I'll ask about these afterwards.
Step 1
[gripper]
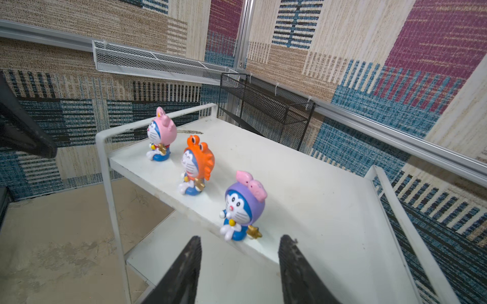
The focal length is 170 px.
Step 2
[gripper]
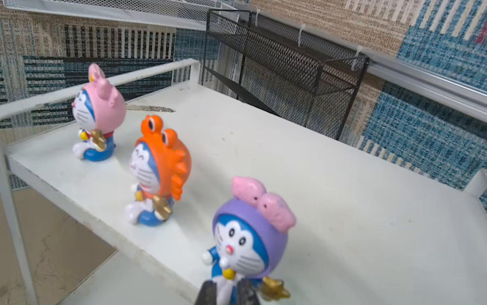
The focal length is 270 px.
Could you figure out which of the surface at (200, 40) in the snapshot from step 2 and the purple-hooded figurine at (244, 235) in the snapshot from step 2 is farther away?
I'd go with the surface at (200, 40) in the snapshot from step 2.
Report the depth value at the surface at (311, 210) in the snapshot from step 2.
Looks like 175 mm.
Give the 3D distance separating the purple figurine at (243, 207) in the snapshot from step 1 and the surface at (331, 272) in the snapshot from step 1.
About 81 mm apart.
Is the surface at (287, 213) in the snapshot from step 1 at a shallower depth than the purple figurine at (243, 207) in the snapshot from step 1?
Nope
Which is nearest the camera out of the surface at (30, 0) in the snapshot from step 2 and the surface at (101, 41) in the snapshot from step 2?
The surface at (30, 0) in the snapshot from step 2, by the look of it.
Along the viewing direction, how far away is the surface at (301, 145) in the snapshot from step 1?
It's about 593 mm away.
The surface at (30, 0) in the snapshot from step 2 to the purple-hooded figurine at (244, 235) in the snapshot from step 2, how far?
Approximately 528 mm.
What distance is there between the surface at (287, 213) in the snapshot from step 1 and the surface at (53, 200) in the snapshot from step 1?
666 mm
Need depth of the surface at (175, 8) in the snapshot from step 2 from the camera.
The surface at (175, 8) in the snapshot from step 2 sits about 580 mm away.
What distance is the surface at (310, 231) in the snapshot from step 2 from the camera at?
Roughly 161 mm.
